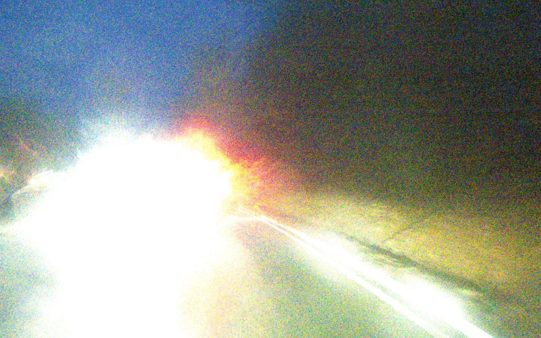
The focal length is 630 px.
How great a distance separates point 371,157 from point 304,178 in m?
8.23

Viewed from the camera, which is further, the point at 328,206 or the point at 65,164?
the point at 65,164

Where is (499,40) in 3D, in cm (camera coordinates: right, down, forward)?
(569, -303, 1576)

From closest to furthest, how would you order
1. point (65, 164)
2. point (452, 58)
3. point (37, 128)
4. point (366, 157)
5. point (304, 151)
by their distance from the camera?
point (452, 58) → point (366, 157) → point (304, 151) → point (37, 128) → point (65, 164)

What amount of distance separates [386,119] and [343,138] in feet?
23.3

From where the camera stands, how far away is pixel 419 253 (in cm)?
1264

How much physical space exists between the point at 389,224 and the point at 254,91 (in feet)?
106

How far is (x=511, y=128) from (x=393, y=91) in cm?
1015

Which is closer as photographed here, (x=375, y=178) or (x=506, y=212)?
(x=506, y=212)

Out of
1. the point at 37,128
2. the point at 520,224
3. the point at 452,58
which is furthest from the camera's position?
the point at 37,128

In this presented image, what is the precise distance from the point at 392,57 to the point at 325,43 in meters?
3.15

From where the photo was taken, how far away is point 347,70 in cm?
2733

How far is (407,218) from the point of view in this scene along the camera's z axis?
16179 millimetres

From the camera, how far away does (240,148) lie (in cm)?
6502

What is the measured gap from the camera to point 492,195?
1338 cm

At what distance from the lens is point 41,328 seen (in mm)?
6764

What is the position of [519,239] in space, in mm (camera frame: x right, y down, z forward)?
(3980, 1069, 10106)

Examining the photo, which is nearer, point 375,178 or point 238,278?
point 238,278

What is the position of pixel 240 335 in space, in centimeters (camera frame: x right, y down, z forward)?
(-32, 171, 675)

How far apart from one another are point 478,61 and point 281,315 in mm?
13612

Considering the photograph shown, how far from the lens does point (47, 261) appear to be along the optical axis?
466 inches

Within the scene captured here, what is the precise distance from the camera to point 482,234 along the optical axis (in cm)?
1125

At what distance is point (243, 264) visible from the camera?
11.6 meters
